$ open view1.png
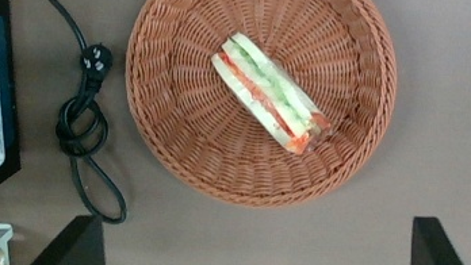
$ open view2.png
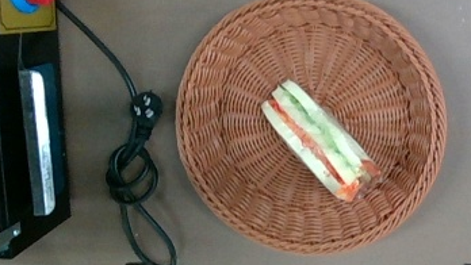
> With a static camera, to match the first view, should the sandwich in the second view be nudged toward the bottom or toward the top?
Toward the top
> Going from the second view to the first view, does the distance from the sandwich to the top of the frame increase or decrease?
Decrease
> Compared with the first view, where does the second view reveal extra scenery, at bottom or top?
Top
